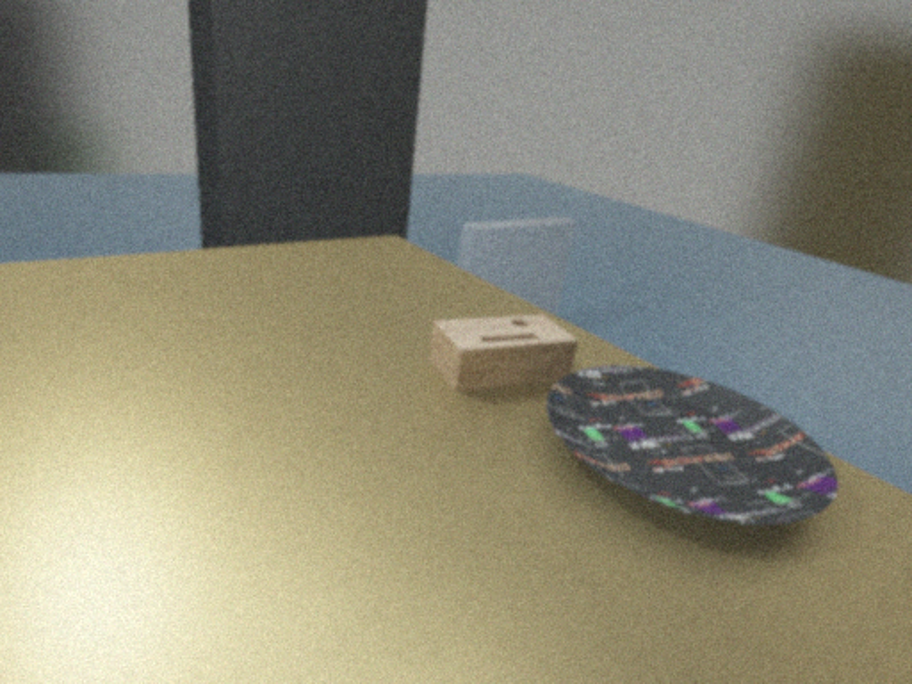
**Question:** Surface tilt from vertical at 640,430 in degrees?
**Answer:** 90°

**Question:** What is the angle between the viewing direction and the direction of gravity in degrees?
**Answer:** 66°

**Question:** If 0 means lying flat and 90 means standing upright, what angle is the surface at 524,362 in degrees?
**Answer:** 90°

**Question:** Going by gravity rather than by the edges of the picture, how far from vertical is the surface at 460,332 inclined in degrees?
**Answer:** 89°

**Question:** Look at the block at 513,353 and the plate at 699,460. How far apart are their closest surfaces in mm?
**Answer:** 16 millimetres

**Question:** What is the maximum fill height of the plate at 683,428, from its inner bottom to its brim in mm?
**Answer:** 16 millimetres

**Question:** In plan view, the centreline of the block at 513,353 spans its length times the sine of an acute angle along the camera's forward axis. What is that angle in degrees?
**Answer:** 24°

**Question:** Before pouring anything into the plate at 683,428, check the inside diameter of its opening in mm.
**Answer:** 225 millimetres

